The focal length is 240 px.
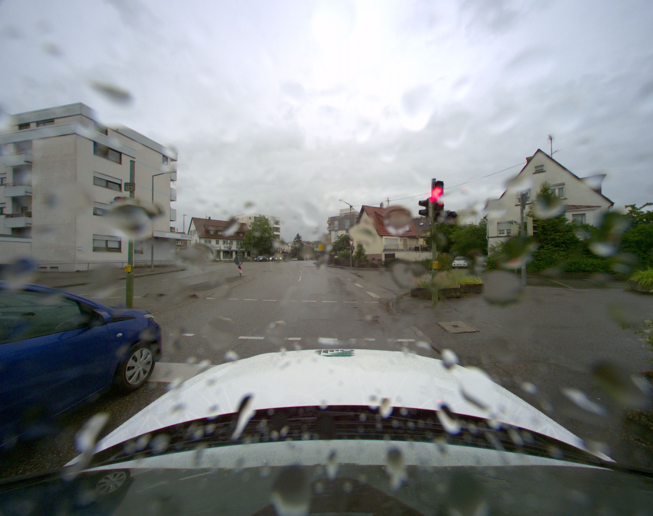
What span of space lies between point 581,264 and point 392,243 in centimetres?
1932

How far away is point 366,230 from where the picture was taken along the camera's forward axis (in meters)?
36.9

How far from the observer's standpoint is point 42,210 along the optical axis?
71.9 feet

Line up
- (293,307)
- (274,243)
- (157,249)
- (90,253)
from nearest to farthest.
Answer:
(293,307) < (90,253) < (157,249) < (274,243)

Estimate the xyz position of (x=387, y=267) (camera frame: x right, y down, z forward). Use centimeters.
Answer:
(680, 125, 2927)

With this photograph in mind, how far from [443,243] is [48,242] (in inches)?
1869

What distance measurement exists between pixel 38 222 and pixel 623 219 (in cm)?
5831

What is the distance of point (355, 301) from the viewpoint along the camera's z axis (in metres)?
8.31

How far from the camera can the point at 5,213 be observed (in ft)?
76.0

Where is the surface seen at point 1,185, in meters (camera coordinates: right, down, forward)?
(-32.05, -6.86, 23.77)

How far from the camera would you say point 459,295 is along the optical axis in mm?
7917

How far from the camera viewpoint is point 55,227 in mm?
21529

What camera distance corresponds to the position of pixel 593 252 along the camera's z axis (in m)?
18.2

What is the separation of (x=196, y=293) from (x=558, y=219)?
83.2 ft

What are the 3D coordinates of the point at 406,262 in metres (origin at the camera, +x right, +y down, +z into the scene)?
(8.55, 0.69, 27.84)

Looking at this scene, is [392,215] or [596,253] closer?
[596,253]

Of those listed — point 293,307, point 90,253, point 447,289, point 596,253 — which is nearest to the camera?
point 293,307

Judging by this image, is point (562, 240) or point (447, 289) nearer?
point (447, 289)

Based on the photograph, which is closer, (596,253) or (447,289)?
(447,289)

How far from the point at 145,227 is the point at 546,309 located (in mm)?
36216

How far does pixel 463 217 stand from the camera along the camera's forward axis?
4073 cm

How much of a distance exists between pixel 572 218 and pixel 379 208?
22.2 metres

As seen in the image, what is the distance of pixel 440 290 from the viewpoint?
786cm
